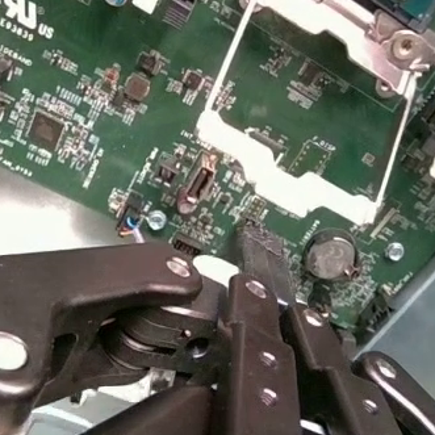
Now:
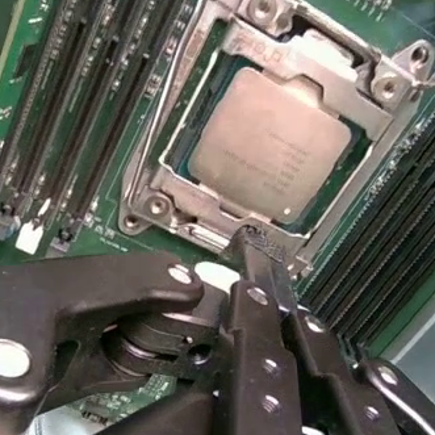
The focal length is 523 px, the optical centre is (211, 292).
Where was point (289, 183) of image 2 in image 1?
out of view
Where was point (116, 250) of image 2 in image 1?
[230, 34]
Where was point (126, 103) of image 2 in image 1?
out of view
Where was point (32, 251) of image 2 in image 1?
[149, 10]
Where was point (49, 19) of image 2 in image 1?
out of view
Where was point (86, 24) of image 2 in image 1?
out of view
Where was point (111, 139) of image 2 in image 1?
out of view
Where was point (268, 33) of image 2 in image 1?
out of view
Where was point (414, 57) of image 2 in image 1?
out of view
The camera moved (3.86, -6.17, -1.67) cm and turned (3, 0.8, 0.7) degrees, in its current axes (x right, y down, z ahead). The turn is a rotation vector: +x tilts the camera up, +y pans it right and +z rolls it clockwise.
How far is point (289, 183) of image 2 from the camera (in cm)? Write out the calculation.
In image 1: out of view, so can't triangulate
Depth ≈ 17.4 cm
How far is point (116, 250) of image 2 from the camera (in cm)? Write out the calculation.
In image 1: (230, 34)
Lens distortion: small
With the camera's turn undone = (230, 34) rotated by (-3, -0.8, -0.7) degrees = (219, 67)
Parallax in y = 67 − 250 = -183 px
Pixels from centre = 67 − 292 = -225 px
Depth = (focal length × move down − pixels from centre × move ahead) ÷ parallax = (523 × (-6.17) − (-225) × (-1.67)) ÷ (-183) = (-3226.91 − 375.75) ÷ (-183) = -3602.66 ÷ (-183) = 19.7 cm
